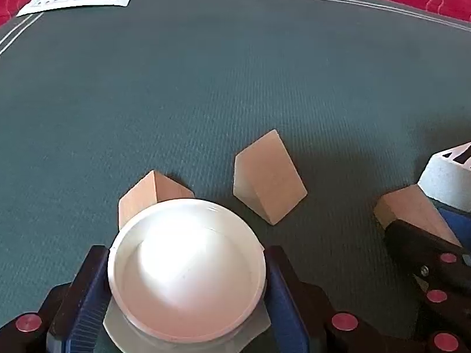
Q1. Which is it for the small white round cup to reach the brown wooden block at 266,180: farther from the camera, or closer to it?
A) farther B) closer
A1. A) farther

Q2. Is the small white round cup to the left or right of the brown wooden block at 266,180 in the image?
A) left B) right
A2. A) left

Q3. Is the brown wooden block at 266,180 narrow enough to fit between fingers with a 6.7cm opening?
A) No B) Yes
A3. B) Yes

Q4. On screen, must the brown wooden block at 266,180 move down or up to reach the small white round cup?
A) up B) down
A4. B) down

